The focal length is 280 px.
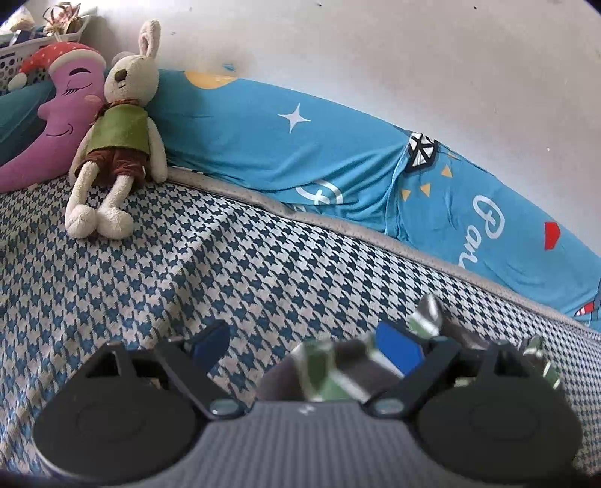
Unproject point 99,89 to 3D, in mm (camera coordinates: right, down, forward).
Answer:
(-365, -299, 322)

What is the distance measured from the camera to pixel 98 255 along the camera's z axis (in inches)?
10.15

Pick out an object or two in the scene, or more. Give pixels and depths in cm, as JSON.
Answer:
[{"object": "bed cover", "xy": [233, 270], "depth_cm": 30.3}, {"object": "rabbit toy", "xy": [120, 139], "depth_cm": 30.5}]

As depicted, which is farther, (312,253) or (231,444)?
(312,253)

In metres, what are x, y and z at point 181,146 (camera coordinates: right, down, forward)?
(-0.212, -0.189, 0.412)

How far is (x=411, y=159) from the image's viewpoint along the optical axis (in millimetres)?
384

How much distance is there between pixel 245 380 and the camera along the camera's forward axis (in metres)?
0.21

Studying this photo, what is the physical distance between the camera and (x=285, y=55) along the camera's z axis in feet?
1.30

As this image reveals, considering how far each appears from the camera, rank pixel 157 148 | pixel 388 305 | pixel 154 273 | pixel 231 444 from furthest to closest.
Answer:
pixel 157 148, pixel 388 305, pixel 154 273, pixel 231 444

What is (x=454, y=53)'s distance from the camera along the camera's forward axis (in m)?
0.34

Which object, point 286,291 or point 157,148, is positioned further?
point 157,148

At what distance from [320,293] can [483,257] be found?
313 mm

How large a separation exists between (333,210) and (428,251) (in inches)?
6.59

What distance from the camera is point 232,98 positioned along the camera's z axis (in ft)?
1.26

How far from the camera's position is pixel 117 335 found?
205mm

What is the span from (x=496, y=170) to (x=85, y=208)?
0.65m

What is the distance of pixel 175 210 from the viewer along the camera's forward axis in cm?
34.7

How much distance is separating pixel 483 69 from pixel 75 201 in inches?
25.80
